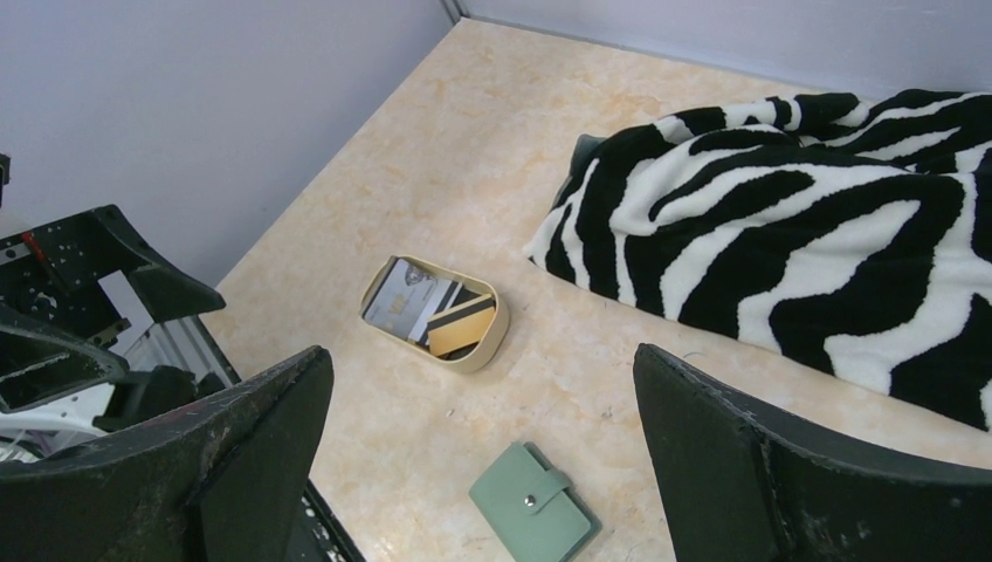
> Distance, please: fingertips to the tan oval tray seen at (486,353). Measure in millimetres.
The Euclidean distance from the gripper fingertips to the tan oval tray seen at (486,353) is 402 mm.
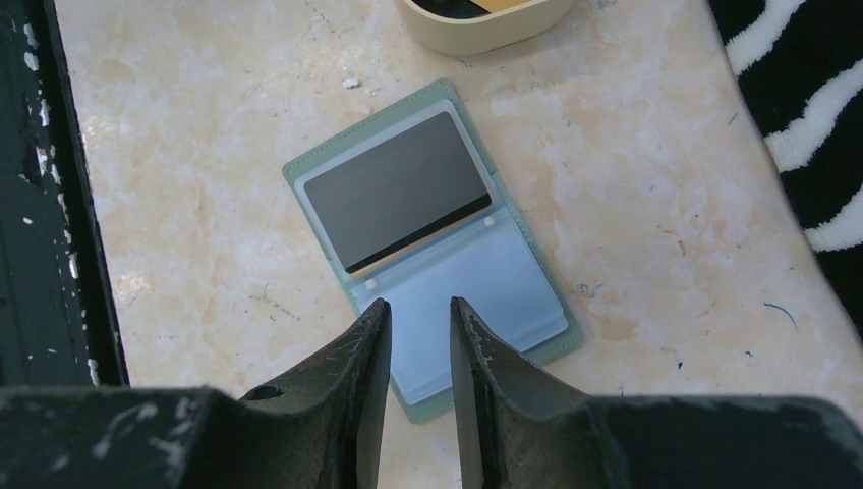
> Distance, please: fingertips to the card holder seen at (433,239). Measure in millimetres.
The Euclidean distance from the gripper fingertips to the card holder seen at (433,239) is 85 mm.
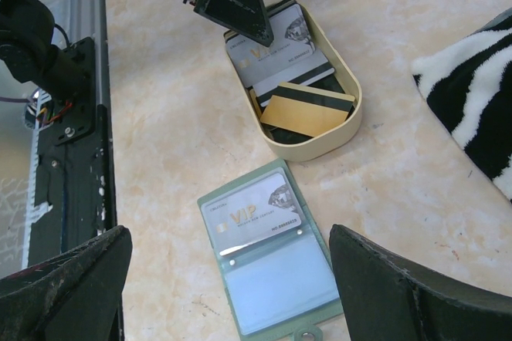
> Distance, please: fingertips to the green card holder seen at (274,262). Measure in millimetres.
The Euclidean distance from the gripper fingertips to the green card holder seen at (274,262) is 170 mm.
